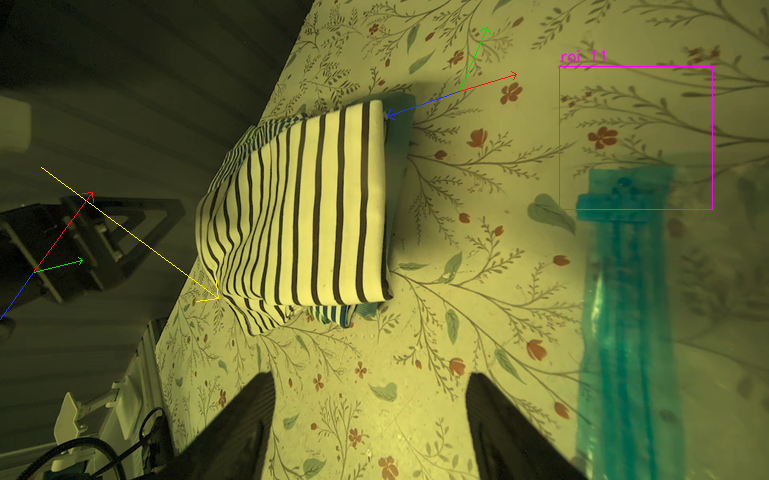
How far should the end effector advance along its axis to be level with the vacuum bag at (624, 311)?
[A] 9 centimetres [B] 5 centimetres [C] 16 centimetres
[B]
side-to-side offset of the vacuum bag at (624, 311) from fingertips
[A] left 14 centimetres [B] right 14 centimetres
[B]
